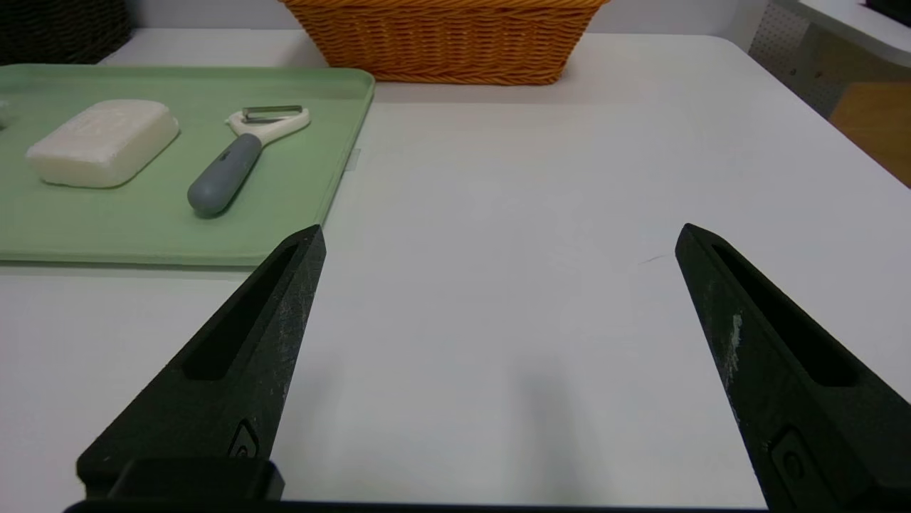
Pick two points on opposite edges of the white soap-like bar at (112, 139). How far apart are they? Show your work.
Physical span ~ 8.9 cm
Edge pixels: (52, 182), (162, 105)
Span in the image = sqrt((162 - 52)**2 + (182 - 105)**2) = 134 px
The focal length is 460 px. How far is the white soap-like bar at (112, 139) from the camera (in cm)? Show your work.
Distance = focal length * physical span / span in the image = 460 * 8.9 / 134 = 30.6 cm
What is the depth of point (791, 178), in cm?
32.6
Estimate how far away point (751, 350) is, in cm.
8.4
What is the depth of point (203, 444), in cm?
6.2
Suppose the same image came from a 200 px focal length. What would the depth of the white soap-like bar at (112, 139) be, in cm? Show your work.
Distance = focal length * physical span / span in the image = 200 * 8.9 / 134 = 13.3 cm
